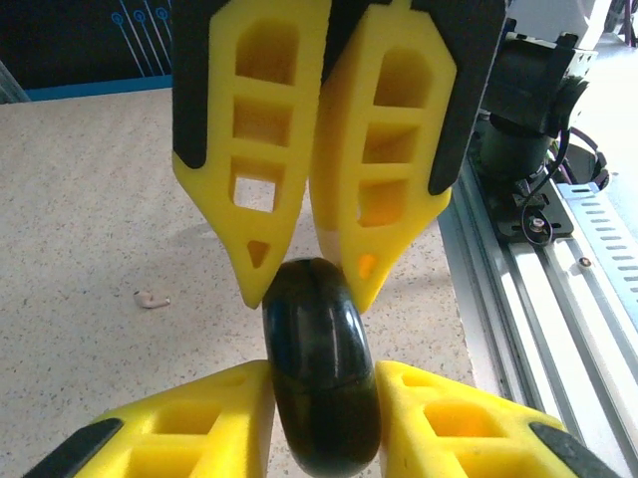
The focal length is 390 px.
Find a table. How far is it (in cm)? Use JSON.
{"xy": [81, 199], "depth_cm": 47.5}
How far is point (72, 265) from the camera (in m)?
0.41
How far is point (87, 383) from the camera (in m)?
0.33
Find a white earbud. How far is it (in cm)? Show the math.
Position in the image: (150, 299)
Opposite edges: (135, 297), (165, 306)
Size in the image = √((165 − 135)² + (306 − 297)²) = 31 px
Physical size ≈ 2.9 cm
Depth = focal length × physical size ÷ size in the image = 390 × 2.9 ÷ 31 = 36.5 cm
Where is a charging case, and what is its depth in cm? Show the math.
Position in the image: (319, 382)
Opposite edges: (272, 376), (371, 359)
Size in the image = √((371 − 272)² + (376 − 359)²) = 100 px
Physical size ≈ 1.9 cm
Depth = focal length × physical size ÷ size in the image = 390 × 1.9 ÷ 100 = 7.4 cm
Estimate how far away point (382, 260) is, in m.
0.09
